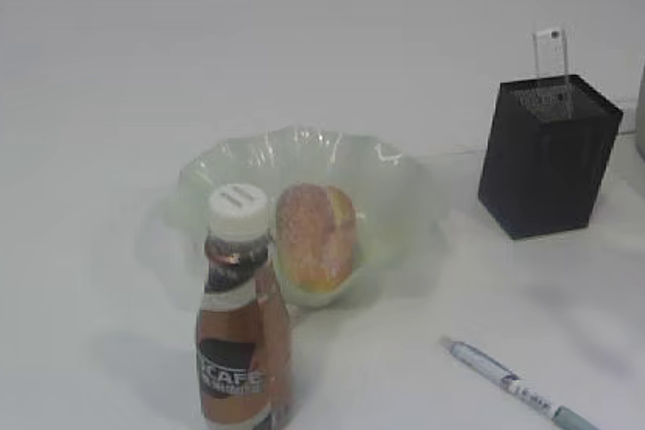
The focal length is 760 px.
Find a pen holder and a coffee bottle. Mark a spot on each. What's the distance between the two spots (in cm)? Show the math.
Pen holder: pixel (553, 131), depth: about 58.5 cm
Coffee bottle: pixel (242, 332), depth: about 42.3 cm
Gap in the image plane: about 26.7 cm
Depth gap = 58.5 - 42.3 = 16.2 cm
Distance = sqrt(gap in the image plane^2 + depth gap^2) = sqrt(26.7^2 + 16.2^2) = 31.2 cm
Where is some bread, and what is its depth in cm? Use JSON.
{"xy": [313, 215], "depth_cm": 56.4}
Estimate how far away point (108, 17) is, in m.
1.008
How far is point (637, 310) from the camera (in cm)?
58.2
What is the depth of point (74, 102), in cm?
82.8
